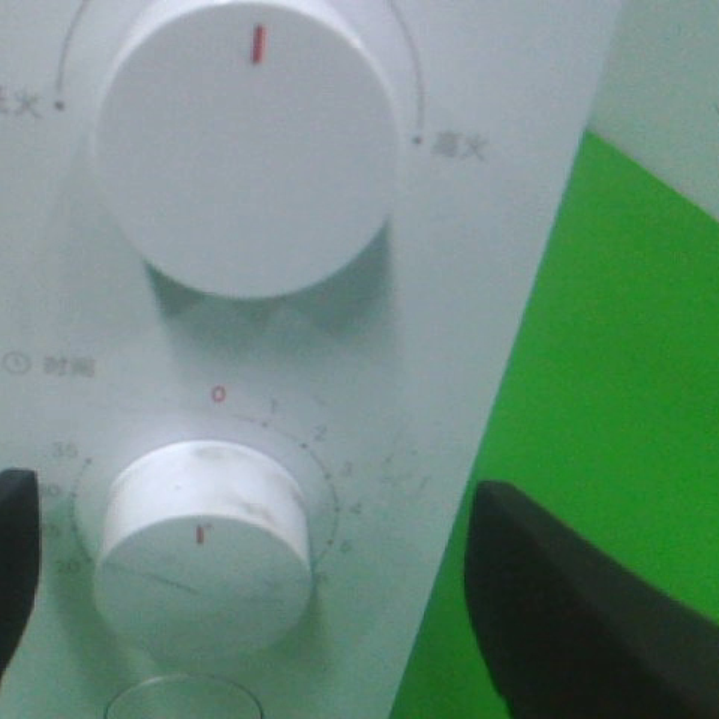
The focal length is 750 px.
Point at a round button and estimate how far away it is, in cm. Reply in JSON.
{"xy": [250, 135], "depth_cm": 8.6}
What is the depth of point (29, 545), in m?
0.11
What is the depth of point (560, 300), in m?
0.46
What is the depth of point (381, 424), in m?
0.13
